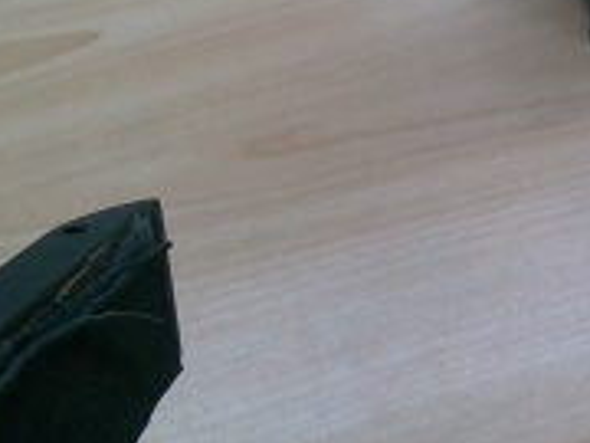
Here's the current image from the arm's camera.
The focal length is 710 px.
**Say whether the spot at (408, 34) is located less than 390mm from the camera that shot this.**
Yes.

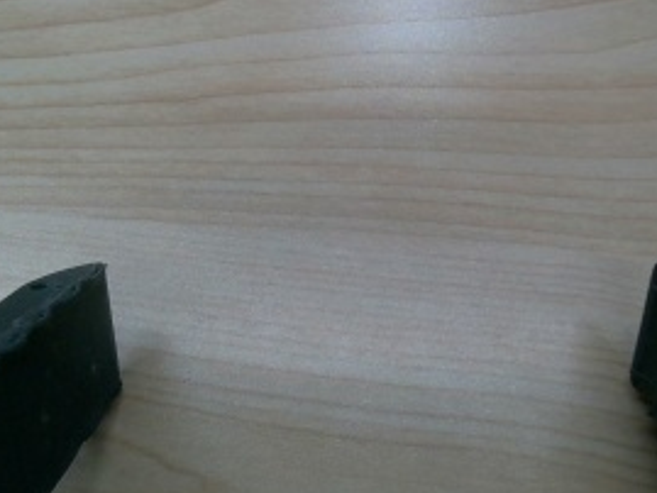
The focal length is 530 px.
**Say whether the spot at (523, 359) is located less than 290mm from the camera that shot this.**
Yes.

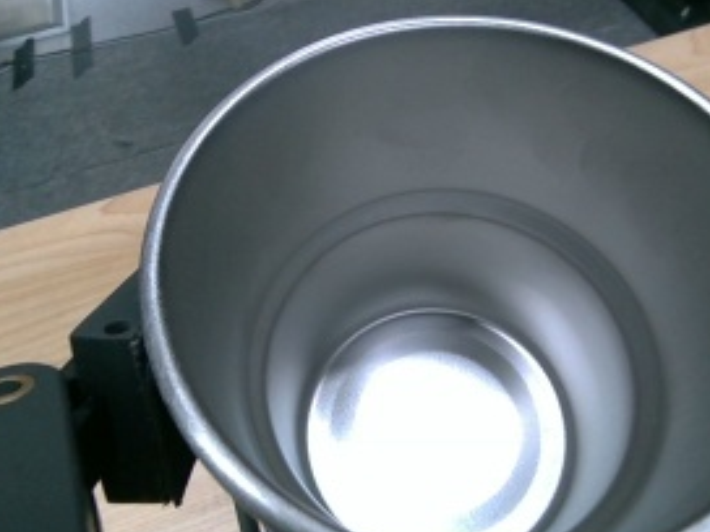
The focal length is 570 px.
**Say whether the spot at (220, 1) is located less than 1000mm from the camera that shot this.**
No.

